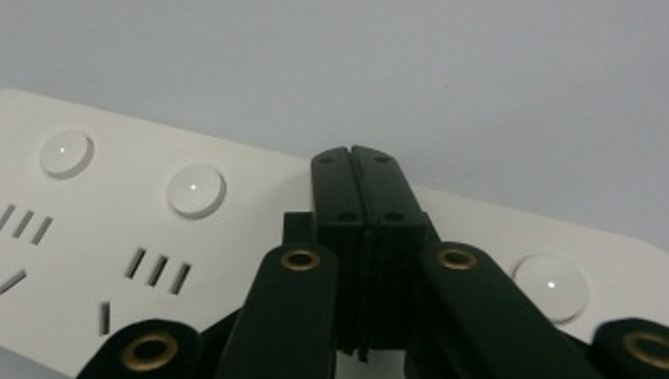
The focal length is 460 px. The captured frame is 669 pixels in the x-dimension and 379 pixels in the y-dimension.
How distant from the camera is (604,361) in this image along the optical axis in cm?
6.0

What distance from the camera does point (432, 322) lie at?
0.232 ft

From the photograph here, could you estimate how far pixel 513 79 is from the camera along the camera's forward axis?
0.538 feet

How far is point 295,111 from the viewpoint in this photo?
0.17m

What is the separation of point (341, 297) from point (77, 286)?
0.07 m

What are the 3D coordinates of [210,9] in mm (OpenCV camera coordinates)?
(-54, -78, 201)

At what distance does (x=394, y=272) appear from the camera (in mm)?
84

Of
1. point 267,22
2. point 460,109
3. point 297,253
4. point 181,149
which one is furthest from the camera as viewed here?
point 267,22

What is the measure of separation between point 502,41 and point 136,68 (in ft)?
0.47

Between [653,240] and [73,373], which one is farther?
[653,240]

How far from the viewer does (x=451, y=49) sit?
174 mm

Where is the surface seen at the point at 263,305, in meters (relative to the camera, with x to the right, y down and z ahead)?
(-0.010, 0.016, 0.064)

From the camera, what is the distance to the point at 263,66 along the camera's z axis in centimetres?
18.0

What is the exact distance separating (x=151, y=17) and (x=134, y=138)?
0.10m

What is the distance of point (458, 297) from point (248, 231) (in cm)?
6.0

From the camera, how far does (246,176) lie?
12.1 centimetres

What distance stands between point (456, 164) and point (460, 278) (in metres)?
0.08

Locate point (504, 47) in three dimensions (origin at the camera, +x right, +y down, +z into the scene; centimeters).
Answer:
(6.2, -5.1, 17.1)

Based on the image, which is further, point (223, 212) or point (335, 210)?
point (223, 212)

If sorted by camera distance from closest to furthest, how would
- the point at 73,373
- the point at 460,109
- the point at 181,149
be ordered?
the point at 73,373 < the point at 181,149 < the point at 460,109

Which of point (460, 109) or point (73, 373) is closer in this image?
point (73, 373)

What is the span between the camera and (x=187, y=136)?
0.13m
